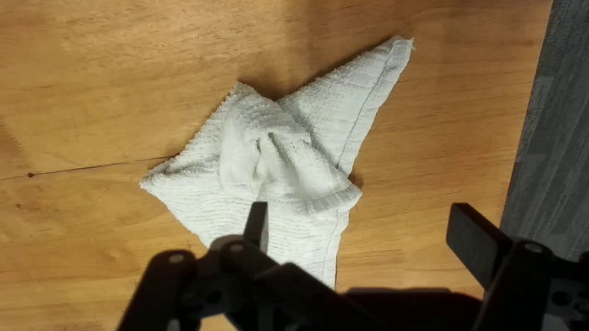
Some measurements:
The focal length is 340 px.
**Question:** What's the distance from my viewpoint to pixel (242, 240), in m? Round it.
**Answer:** 0.12 m

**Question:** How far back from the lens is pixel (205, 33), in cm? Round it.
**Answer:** 24 cm

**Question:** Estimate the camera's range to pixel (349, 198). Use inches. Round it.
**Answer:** 11 in

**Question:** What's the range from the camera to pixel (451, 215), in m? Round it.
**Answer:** 0.16 m

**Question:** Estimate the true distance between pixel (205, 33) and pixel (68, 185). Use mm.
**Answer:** 203 mm

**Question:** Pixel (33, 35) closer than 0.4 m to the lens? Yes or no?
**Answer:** Yes

